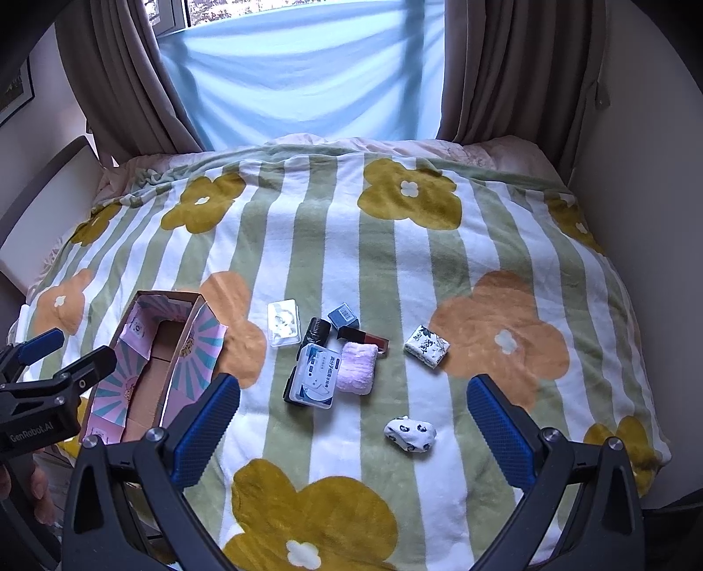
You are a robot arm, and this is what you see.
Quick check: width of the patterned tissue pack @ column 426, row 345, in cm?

Approximately 6.6 cm.

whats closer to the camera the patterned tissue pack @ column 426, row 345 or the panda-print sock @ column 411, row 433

Should be the panda-print sock.

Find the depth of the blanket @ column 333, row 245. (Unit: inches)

21.1 in or so.

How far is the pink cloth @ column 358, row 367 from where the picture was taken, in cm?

38.4 cm from the camera.

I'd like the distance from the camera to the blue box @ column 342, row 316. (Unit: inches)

I'd estimate 17.5 in.

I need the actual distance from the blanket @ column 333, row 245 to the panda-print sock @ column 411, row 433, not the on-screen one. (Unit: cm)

Looks like 37.7 cm.

